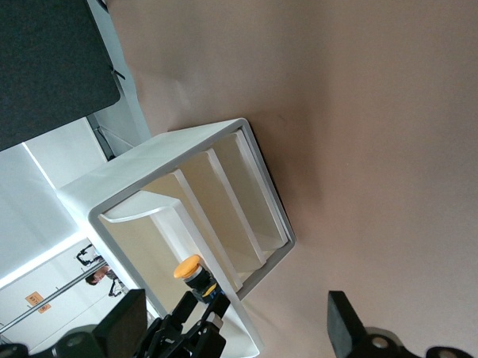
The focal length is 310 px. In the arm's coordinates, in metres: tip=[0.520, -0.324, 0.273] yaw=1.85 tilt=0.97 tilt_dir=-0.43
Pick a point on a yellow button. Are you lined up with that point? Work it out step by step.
Yellow button: pixel (189, 266)
Going straight down, the gripper lands at: (433, 109)
Offset right in the picture ~ -0.145 m
Offset up in the picture ~ -0.170 m
Picture right, in the arm's axes = (cos(yaw), sin(yaw)) = (cos(1.85), sin(1.85)) = (-0.276, 0.961)
Picture up, in the arm's axes = (-sin(yaw), cos(yaw)) = (-0.961, -0.276)
Move = offset right * picture right + offset up * picture up = -0.145 * (-0.276, 0.961) + (-0.170) * (-0.961, -0.276) = (0.203, -0.092) m
Goal = tip + move = (0.520, -0.324) + (0.203, -0.092) = (0.723, -0.416) m
Length of the move = sqrt(0.203**2 + (-0.092)**2) = 0.223 m
Lined up (within 0.02 m)? 0.223 >= 0.02, so no
